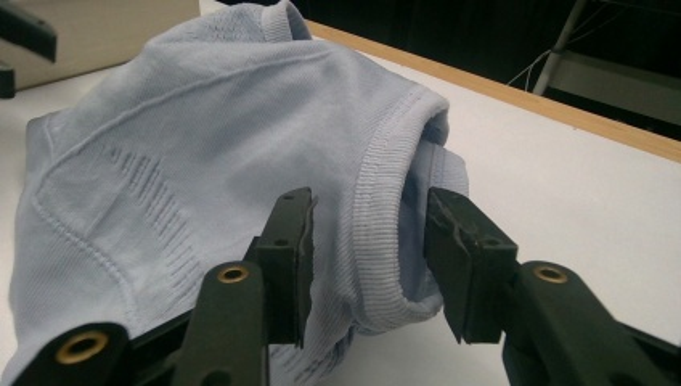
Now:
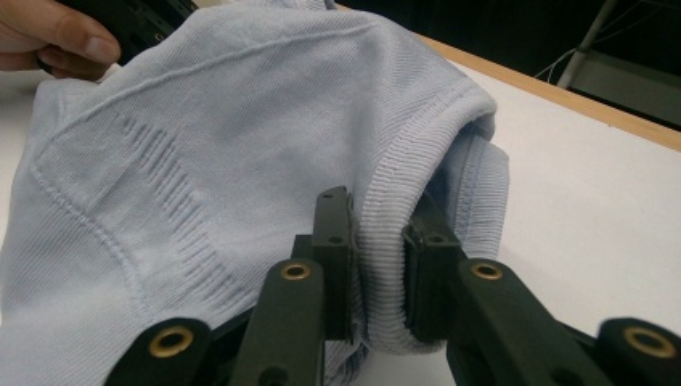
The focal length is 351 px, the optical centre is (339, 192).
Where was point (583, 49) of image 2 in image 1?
[558, 49]
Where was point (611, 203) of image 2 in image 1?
[576, 202]
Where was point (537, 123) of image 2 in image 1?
[507, 129]
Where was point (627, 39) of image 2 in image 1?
[598, 38]
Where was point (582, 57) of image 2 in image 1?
[557, 57]
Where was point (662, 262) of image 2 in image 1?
[622, 255]
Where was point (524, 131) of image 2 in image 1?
[494, 138]
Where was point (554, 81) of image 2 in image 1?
[533, 82]
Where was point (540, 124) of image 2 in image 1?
[510, 130]
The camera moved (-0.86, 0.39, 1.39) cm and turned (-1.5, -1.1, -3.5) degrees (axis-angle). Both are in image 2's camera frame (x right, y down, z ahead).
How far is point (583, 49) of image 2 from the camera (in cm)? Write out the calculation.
In image 1: (558, 49)
Lens distortion: small
With the camera's turn undone = (558, 49) rotated by (1.5, 1.1, 3.5) degrees = (579, 51)
Shift in x = 579 - 583 = -4 px, too small to triangulate
Depth by eye ≈ 131.4 cm
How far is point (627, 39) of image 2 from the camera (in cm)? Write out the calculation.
In image 1: (598, 38)
Lens distortion: small
With the camera's turn undone = (598, 38) rotated by (1.5, 1.1, 3.5) degrees = (621, 41)
Shift in x = 621 - 627 = -6 px, too small to triangulate
Depth by eye ≈ 127.1 cm
